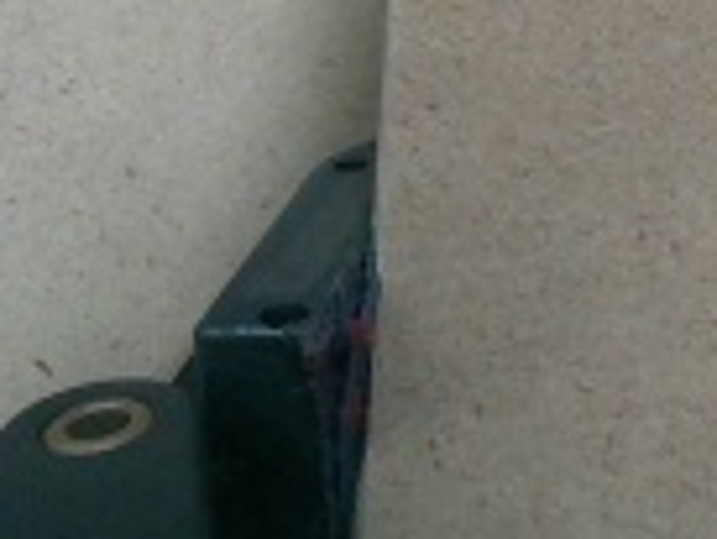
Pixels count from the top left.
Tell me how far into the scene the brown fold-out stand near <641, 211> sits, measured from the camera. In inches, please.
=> Seen from the camera, the brown fold-out stand near <641, 211> lies at a depth of 3.6 in.
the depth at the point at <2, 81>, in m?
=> The z-distance from the camera to the point at <2, 81> is 0.163 m.
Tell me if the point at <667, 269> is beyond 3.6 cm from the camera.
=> yes
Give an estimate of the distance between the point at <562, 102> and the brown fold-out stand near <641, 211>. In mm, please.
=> The Euclidean distance from the point at <562, 102> to the brown fold-out stand near <641, 211> measures 13 mm.
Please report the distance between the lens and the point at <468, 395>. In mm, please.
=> The point at <468, 395> appears at a camera distance of 83 mm.
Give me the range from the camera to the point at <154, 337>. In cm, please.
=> In this image, the depth of the point at <154, 337> is roughly 14.1 cm.
